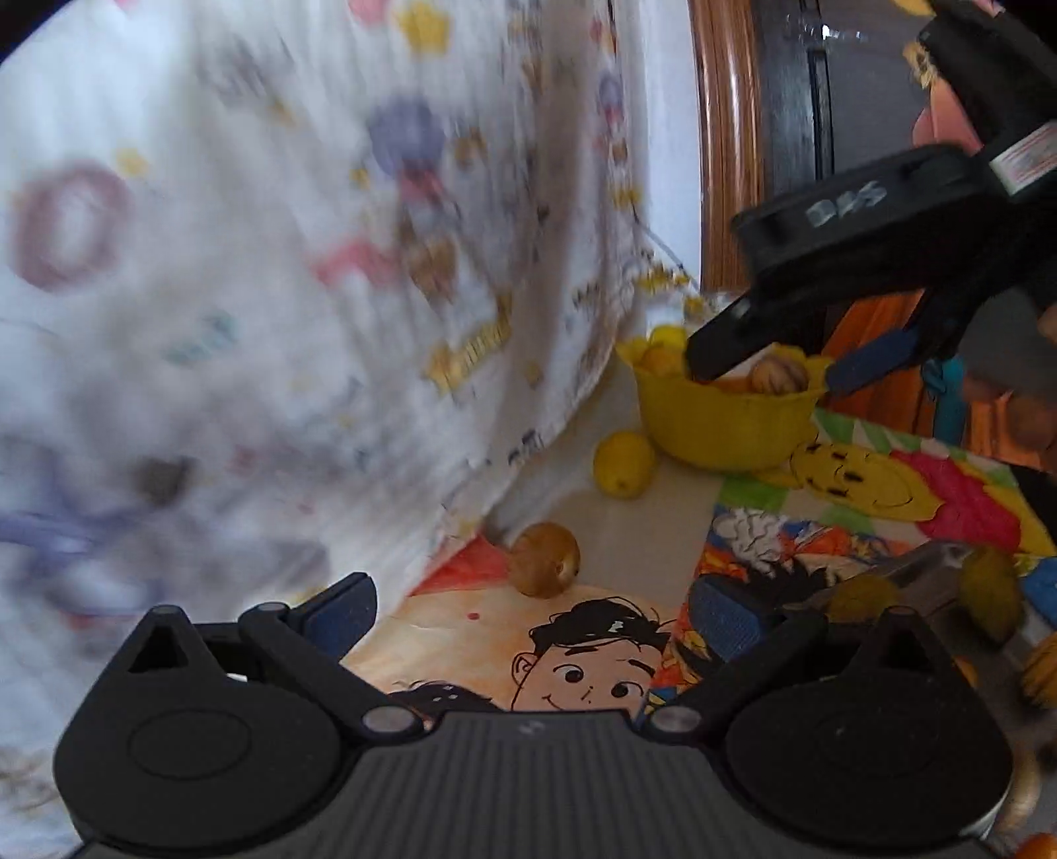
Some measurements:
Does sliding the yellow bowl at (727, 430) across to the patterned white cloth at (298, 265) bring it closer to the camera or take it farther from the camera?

closer

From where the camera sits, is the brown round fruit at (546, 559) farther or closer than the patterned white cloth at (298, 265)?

farther

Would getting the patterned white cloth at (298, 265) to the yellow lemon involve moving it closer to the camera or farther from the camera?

farther

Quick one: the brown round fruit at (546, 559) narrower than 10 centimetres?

yes

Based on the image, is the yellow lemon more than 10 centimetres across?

no

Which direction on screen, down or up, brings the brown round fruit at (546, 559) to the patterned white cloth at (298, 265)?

up

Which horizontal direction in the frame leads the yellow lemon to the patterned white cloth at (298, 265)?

left

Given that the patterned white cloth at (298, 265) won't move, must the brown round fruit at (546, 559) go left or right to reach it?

left

